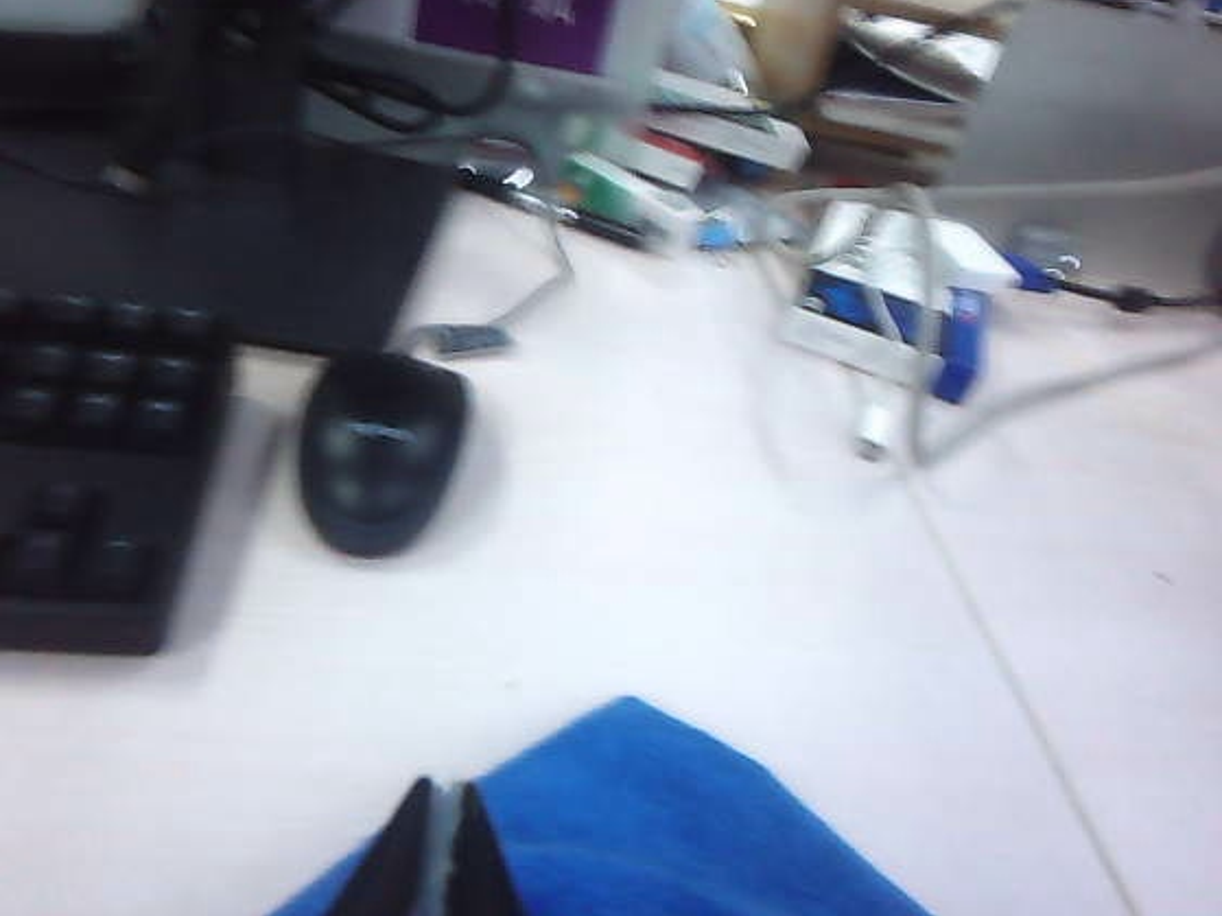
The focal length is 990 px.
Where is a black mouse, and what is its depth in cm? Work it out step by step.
Position in the image: (381, 449)
Edge pixels: (301, 429), (450, 479)
Span in pixels = √((450 - 301)² + (479 - 429)²) = 157 px
Actual span ≈ 5.4 cm
Depth = focal length × actual span / span in pixels = 990 × 5.4 / 157 = 34.1 cm
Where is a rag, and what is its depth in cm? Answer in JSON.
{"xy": [654, 831], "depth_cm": 23.9}
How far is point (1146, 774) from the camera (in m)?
0.325
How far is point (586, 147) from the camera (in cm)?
62.1
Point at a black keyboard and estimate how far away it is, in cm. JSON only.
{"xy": [9, 482], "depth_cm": 30.0}
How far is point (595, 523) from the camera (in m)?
0.377
